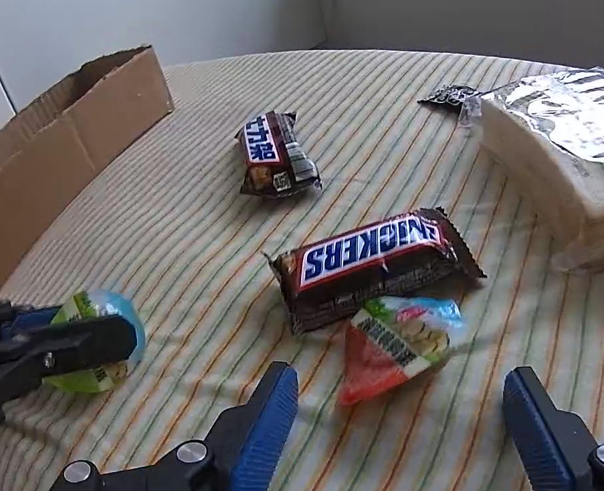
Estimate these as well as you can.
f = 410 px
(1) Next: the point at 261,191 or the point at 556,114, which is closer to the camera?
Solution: the point at 556,114
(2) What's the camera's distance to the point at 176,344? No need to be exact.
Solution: 16 centimetres
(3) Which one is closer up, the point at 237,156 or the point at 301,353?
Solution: the point at 301,353
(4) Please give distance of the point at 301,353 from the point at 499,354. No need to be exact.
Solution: 7 centimetres
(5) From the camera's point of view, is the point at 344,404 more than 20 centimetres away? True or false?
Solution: false
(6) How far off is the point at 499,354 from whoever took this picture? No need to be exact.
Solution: 12 centimetres
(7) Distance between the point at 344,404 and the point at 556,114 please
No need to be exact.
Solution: 15 centimetres
